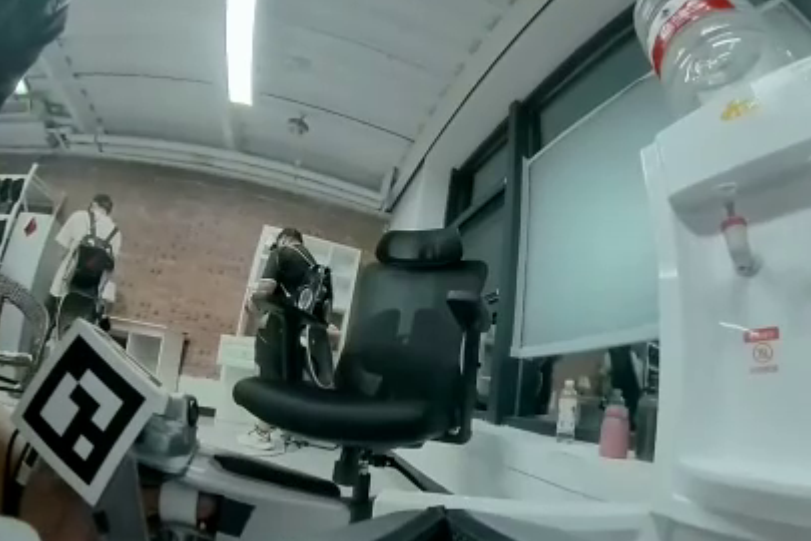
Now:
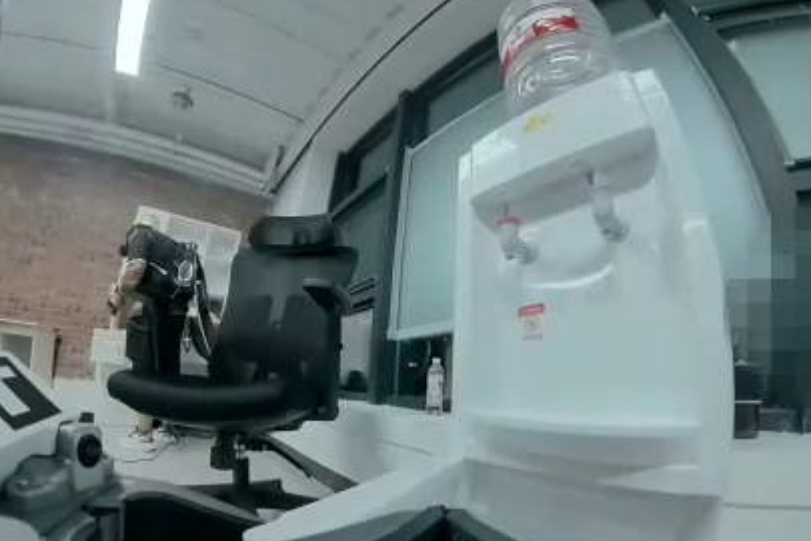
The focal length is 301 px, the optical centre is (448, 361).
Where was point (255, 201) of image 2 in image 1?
[373, 220]
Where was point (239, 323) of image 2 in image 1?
[365, 336]
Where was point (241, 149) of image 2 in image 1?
[356, 171]
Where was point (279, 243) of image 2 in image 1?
[405, 257]
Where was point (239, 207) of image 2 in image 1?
[358, 226]
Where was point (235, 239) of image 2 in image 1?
[355, 256]
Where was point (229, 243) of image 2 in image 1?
[349, 260]
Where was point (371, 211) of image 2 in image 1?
[490, 225]
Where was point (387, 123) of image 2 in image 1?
[499, 135]
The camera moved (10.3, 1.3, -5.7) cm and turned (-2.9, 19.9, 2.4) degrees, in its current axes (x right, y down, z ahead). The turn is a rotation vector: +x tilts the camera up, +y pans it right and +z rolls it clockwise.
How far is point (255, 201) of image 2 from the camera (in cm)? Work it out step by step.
Match in image 1: (373, 220)
Lens distortion: too large to triangulate
Depth by eye ≈ 268.3 cm
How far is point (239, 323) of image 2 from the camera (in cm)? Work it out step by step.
Match in image 1: (365, 336)
Lens distortion: too large to triangulate
Depth by eye ≈ 94.5 cm
